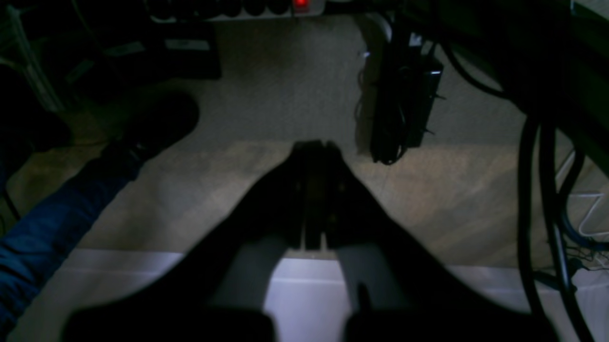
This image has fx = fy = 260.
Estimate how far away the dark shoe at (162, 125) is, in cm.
74.4
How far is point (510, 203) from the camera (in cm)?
98.5
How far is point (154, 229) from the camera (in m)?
1.161
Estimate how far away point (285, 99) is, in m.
0.745
